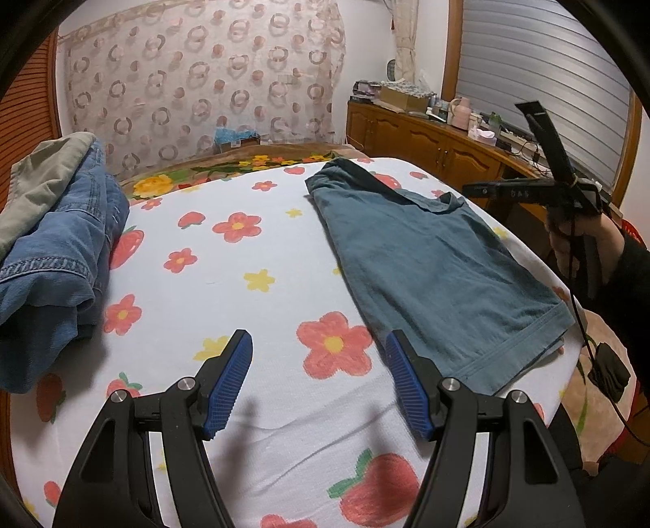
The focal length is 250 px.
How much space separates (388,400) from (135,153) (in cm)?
214.2

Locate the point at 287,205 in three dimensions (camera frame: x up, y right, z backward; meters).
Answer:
(0.084, -0.037, -0.297)

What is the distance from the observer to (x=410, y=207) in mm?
287

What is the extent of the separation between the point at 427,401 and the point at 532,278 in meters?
0.25

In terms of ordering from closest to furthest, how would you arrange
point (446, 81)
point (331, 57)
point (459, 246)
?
1. point (459, 246)
2. point (446, 81)
3. point (331, 57)

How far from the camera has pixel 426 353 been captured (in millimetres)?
158

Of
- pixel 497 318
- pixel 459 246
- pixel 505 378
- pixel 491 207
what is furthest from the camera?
pixel 491 207

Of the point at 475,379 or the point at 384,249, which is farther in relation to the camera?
the point at 384,249

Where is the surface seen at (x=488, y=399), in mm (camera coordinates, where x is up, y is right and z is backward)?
(-45, 60, -67)

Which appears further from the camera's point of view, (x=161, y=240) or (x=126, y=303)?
(x=161, y=240)

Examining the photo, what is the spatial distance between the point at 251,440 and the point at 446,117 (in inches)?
76.59

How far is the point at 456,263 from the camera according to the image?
22.7cm

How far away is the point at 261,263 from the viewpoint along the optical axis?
224 mm

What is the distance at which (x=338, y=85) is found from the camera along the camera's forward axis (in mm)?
1681

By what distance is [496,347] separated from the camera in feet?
0.51

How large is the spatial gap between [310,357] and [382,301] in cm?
6.8

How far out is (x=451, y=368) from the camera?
148 mm

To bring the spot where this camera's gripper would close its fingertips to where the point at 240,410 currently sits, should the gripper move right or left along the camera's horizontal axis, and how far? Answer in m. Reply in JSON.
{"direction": "left", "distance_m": 0.047}

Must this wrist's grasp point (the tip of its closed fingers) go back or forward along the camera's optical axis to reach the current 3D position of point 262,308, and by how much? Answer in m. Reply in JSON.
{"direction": "forward", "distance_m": 0.058}

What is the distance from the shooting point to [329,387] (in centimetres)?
14.7

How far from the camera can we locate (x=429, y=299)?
190 millimetres

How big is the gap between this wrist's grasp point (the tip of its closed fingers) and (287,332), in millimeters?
50

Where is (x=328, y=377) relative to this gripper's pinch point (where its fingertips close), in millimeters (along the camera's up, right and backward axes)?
(-30, 7, -21)

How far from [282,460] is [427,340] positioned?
0.12 metres

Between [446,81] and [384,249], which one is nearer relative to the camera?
[384,249]

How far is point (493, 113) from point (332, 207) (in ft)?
5.38

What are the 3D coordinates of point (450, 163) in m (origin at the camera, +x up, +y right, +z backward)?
(0.637, 0.751, -1.196)
